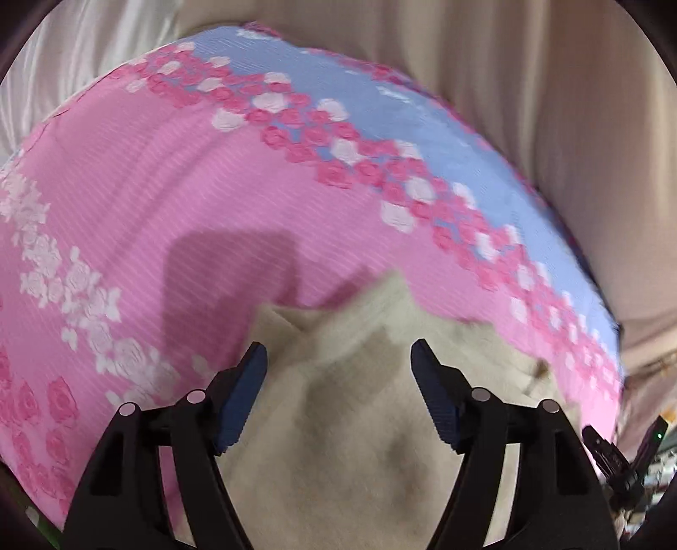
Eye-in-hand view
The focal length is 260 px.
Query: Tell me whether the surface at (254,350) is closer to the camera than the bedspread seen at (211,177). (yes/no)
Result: Yes.
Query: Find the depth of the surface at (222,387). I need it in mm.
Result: 79 mm.
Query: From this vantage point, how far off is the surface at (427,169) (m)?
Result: 0.269 m.
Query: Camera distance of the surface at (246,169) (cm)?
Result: 18.7 cm.
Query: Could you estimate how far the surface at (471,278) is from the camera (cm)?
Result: 23.4 cm.
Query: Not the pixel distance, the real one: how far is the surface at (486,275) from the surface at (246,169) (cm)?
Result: 25.4 cm.
